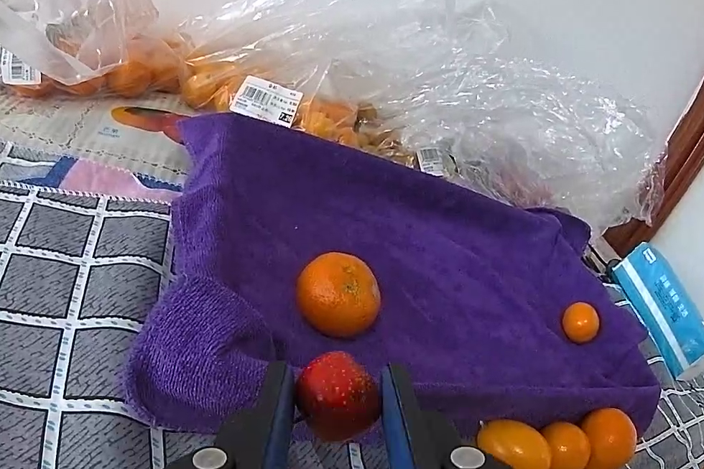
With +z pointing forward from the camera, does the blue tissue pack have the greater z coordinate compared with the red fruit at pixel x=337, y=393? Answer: Yes
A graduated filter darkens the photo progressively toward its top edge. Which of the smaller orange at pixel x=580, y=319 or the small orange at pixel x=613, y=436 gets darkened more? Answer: The smaller orange
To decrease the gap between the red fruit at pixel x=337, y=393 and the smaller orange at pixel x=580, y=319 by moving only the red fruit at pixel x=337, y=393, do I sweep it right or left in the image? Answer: Right
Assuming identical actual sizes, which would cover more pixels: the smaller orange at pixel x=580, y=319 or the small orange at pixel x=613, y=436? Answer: The small orange
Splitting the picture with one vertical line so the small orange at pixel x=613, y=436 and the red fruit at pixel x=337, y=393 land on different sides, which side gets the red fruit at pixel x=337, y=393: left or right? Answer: Left
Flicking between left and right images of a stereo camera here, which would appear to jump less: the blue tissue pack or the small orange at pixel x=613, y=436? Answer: The blue tissue pack
